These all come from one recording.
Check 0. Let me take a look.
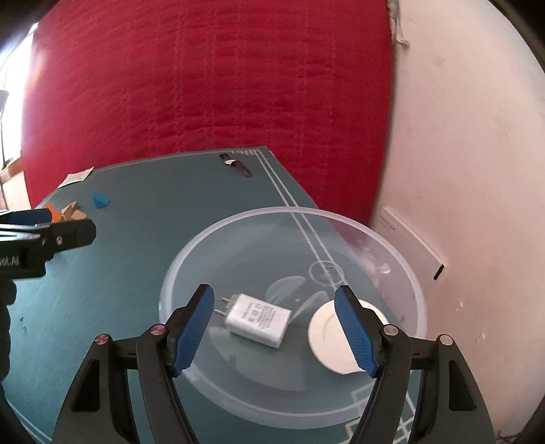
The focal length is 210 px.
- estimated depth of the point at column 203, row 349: 0.14 meters
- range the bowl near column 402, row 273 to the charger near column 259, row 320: 0.14 meters
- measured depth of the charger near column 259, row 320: 0.14 meters
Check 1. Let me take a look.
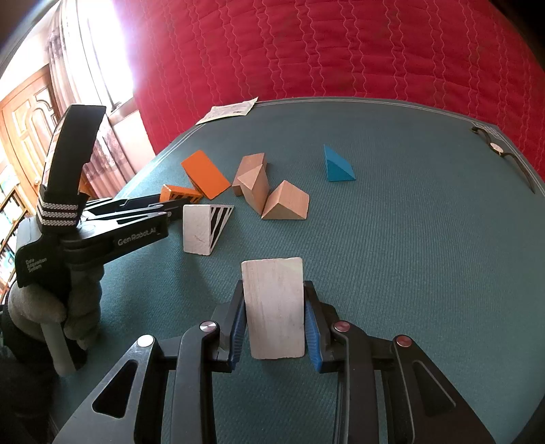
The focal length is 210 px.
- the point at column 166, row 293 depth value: 0.15 meters
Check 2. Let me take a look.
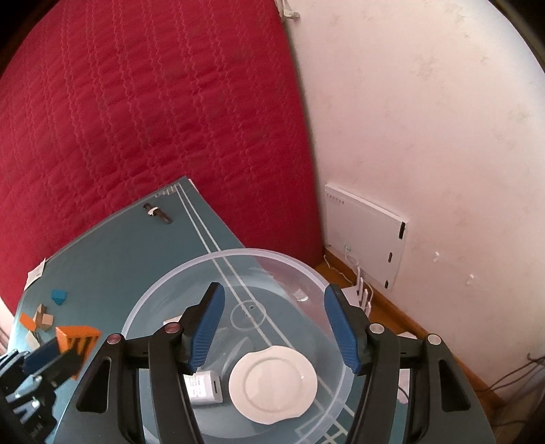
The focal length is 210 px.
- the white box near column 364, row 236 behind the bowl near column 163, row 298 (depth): 0.55 meters
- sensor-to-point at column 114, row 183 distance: 0.51 meters
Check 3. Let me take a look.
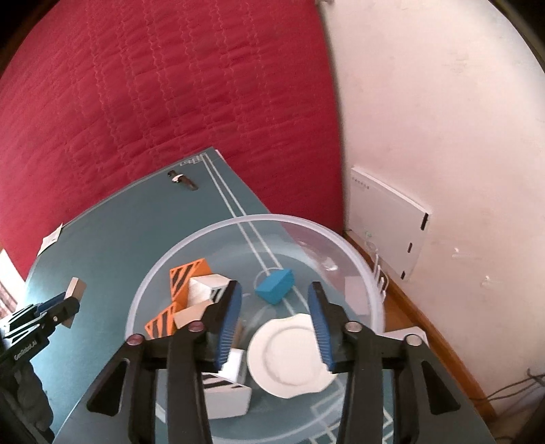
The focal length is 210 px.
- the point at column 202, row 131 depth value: 0.58 meters
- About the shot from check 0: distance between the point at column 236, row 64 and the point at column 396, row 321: 0.72 meters
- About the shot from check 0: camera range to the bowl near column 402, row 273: 0.17 meters
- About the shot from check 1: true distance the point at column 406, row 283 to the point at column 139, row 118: 1.66 meters
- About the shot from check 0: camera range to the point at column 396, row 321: 0.15 meters
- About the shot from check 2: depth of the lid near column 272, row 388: 0.12 meters
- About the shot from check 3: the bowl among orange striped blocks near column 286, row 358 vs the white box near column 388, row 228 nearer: the bowl among orange striped blocks
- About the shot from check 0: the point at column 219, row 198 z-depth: 0.34 meters
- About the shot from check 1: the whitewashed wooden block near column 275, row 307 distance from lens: 0.10 meters
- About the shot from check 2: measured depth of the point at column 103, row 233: 0.44 meters
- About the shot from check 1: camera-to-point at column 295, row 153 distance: 0.24 meters
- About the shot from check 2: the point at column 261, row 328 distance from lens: 0.19 meters
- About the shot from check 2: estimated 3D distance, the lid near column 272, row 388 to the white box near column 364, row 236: 0.74 meters
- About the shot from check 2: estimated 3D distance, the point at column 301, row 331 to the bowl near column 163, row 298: 0.16 meters
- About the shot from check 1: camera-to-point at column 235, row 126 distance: 0.37 meters
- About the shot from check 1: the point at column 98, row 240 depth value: 0.09 meters
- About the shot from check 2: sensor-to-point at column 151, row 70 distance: 0.41 meters
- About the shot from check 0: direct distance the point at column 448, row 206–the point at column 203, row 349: 0.72 meters
